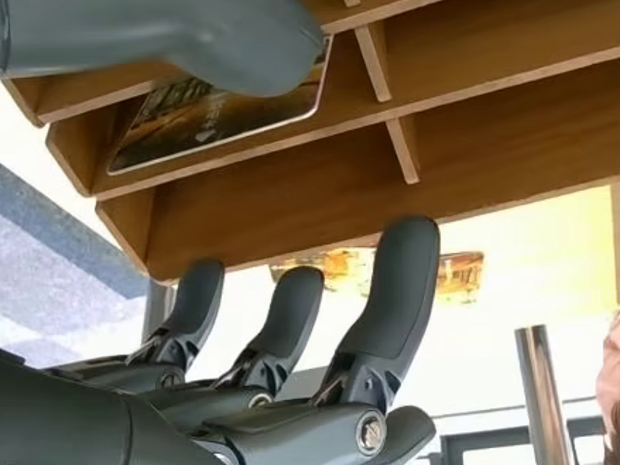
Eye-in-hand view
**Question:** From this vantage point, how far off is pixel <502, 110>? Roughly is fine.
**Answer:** 19 cm.

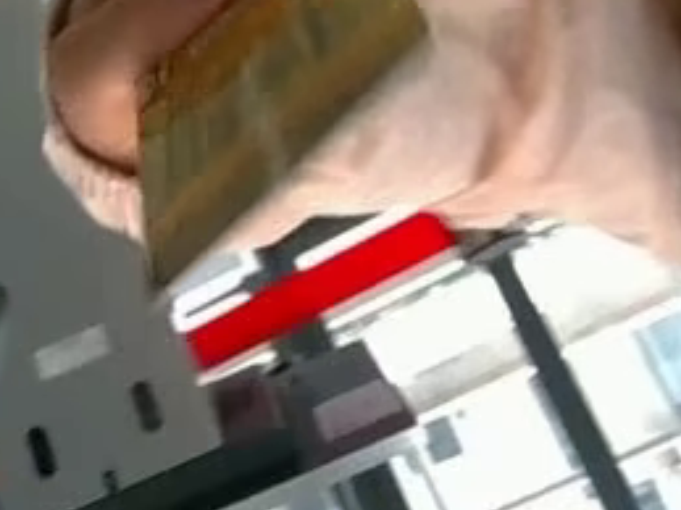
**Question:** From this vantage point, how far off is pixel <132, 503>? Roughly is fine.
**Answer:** 94 cm.

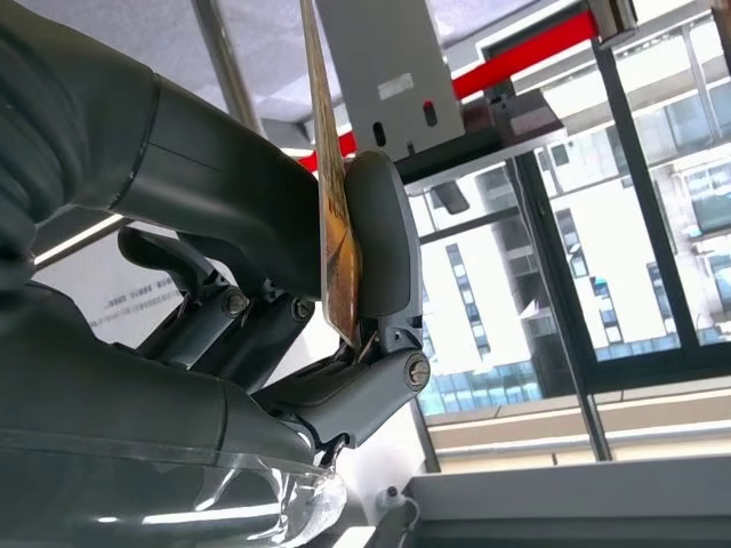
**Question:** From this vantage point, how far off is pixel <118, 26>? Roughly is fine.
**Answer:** 190 cm.

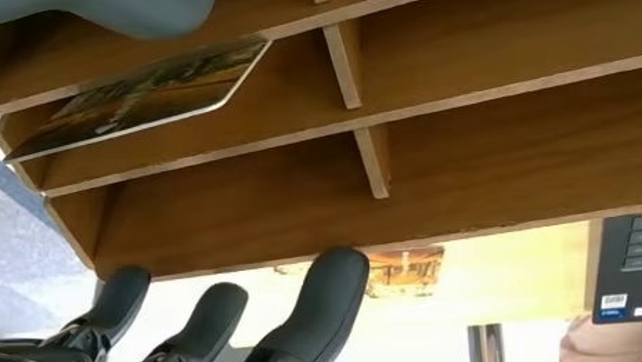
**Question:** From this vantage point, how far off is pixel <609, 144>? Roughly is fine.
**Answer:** 16 cm.

